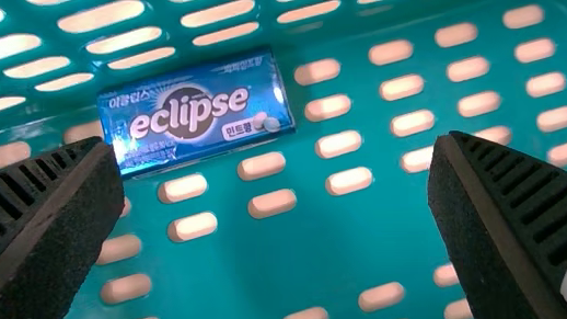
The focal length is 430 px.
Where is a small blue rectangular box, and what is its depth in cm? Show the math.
Location: (207, 110)
Endpoints: (182, 70), (206, 156)
Span in the image = √((206 − 182)² + (156 − 70)²) = 89 px
Physical span ≈ 3.7 cm
Depth = focal length × physical span / span in the image = 430 × 3.7 / 89 = 17.9 cm
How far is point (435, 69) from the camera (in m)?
0.209
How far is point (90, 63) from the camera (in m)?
0.156
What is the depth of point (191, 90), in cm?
17.8
